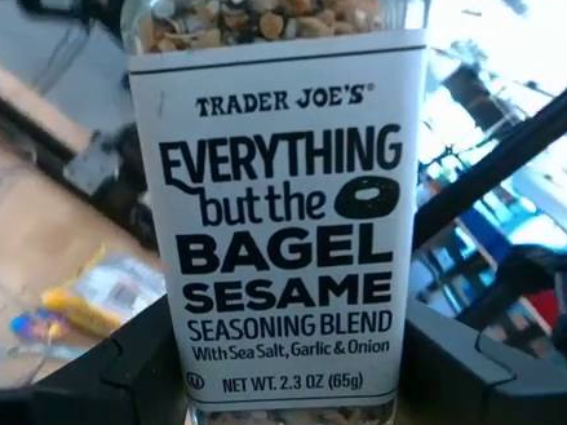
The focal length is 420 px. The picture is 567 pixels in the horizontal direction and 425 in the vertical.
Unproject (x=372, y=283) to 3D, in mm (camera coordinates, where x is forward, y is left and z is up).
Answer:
(72, -15, -12)

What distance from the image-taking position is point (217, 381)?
0.253 feet

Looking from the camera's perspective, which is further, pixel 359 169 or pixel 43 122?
pixel 43 122

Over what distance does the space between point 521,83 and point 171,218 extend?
467.4 centimetres

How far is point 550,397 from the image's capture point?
0.05 metres

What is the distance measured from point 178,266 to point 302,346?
0.03 m

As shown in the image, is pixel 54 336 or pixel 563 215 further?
pixel 563 215

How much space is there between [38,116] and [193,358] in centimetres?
68.1

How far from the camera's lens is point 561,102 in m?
0.56

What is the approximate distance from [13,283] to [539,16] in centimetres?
456.0

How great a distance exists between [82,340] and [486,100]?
4.48 metres

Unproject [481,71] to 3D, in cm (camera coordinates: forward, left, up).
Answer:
(418.9, -184.6, 132.6)

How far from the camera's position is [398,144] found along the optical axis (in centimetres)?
6.4

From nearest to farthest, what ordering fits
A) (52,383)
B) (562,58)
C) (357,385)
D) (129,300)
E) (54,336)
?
(52,383) → (357,385) → (54,336) → (129,300) → (562,58)

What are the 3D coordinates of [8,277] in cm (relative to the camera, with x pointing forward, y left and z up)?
(40.3, 28.7, -6.7)

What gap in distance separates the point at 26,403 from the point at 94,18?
0.22 meters

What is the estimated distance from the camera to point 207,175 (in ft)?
0.21

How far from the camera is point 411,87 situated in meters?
0.06

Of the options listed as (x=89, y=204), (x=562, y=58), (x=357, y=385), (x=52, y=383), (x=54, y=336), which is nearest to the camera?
(x=52, y=383)

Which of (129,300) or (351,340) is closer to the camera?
(351,340)

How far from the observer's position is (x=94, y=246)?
0.53 metres

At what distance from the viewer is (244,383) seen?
0.08m

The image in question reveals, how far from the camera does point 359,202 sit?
0.218 feet
